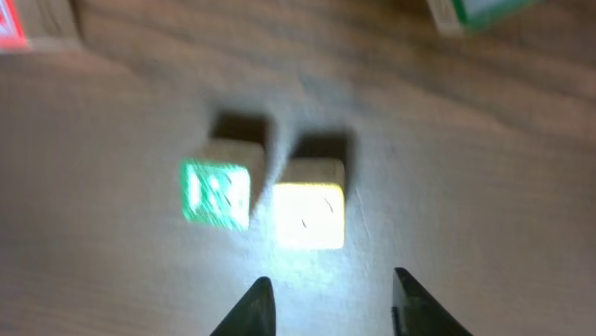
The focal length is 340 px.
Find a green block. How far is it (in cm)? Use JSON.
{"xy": [216, 182], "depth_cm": 14.6}
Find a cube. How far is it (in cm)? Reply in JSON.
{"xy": [308, 192], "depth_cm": 14.3}
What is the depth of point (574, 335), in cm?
20.3
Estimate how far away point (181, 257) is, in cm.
20.0
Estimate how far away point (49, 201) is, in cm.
19.1
